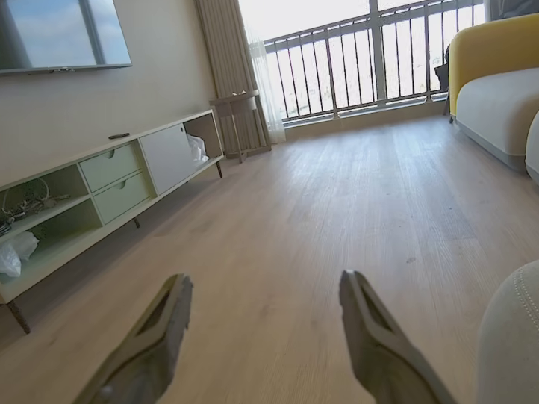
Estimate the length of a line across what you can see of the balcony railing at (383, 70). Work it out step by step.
Real size: about 80.2 cm
Edges: (371, 15), (391, 102)
Size in pixels = sqrt((391 - 371)^2 + (102 - 15)^2) = 89 px
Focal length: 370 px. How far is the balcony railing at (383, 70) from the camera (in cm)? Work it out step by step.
Depth = focal length * real size / size in pixels = 370 * 80.2 / 89 = 333.4 cm
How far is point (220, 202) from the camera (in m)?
2.235
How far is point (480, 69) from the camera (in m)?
2.354
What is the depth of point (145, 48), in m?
2.602
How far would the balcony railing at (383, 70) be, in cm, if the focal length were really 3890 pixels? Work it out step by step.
Depth = focal length * real size / size in pixels = 3890 * 80.2 / 89 = 3505.4 cm
